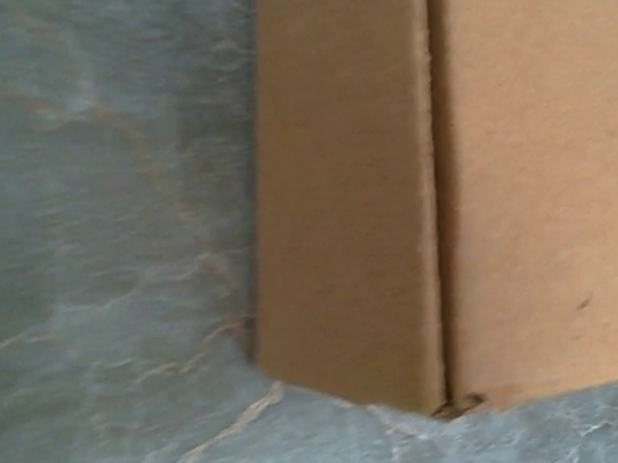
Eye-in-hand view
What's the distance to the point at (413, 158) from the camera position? Maybe 9.2 cm.
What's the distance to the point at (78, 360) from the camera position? Maybe 12.0 cm.
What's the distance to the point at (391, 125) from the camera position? Maybe 9.7 cm.
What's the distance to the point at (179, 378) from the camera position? Maybe 12.9 cm.
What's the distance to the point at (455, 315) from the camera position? Maybe 8.9 cm.
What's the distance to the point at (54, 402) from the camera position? Maybe 11.8 cm.
